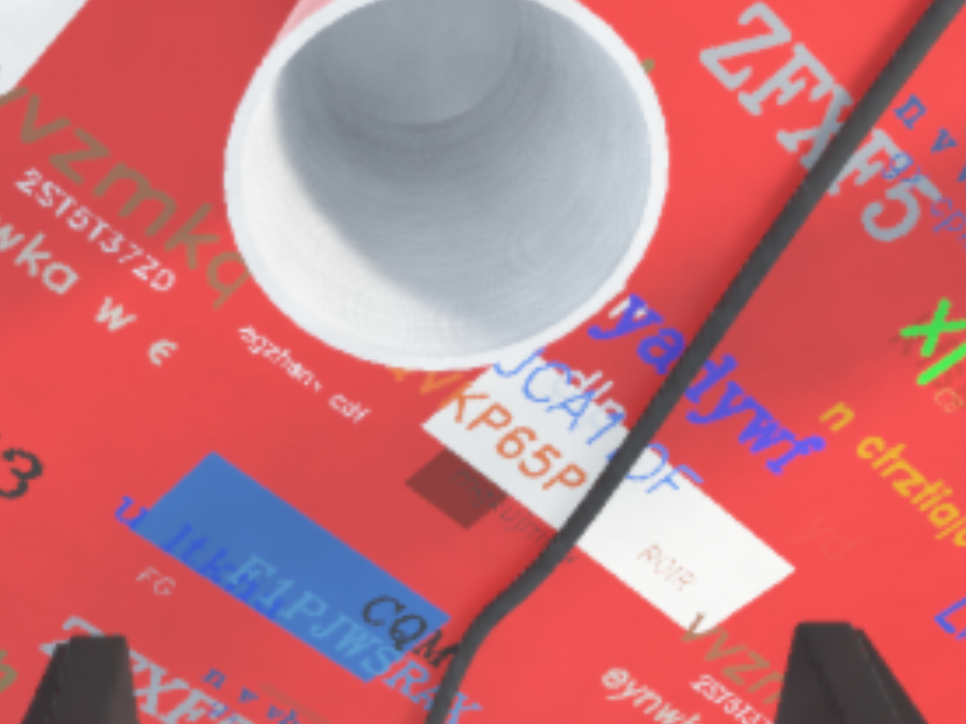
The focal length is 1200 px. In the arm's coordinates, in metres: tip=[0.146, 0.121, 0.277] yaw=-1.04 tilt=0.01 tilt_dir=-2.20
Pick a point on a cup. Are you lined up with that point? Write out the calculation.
Cup: at (442, 152)
Spot straight below the gripper: (385, 32)
Error right in the picture ≈ 0.013 m
Error up in the picture ≈ -0.026 m
Picture right, in the arm's axes = (cos(yaw), sin(yaw)) = (cos(-1.04), sin(-1.04)) = (0.506, -0.862)
Picture up, in the arm's axes = (-sin(yaw), cos(yaw)) = (0.862, 0.506)
Move = error right * picture right + error up * picture up = 0.013 * (0.506, -0.862) + (-0.026) * (0.862, 0.506) = (-0.016, -0.024) m
Target = tip + move = (0.146, 0.121) + (-0.016, -0.024) = (0.130, 0.097) m
Distance to move = sqrt((-0.016)^2 + (-0.024)^2) = 0.029 m
Lined up (within 0.02 m)? 0.029 >= 0.02, so no
